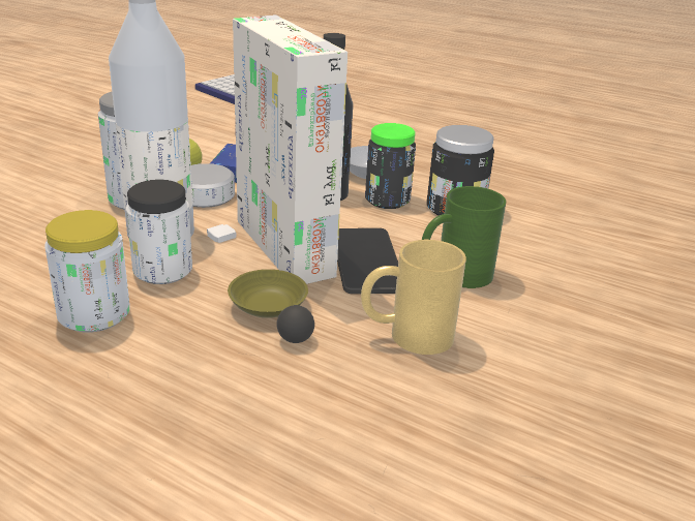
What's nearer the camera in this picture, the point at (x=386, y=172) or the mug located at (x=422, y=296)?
The mug located at (x=422, y=296).
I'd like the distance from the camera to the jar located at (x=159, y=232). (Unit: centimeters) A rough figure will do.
84 centimeters.
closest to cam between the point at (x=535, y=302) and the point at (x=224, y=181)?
The point at (x=535, y=302).
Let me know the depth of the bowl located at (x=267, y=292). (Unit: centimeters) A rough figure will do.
87 centimeters.
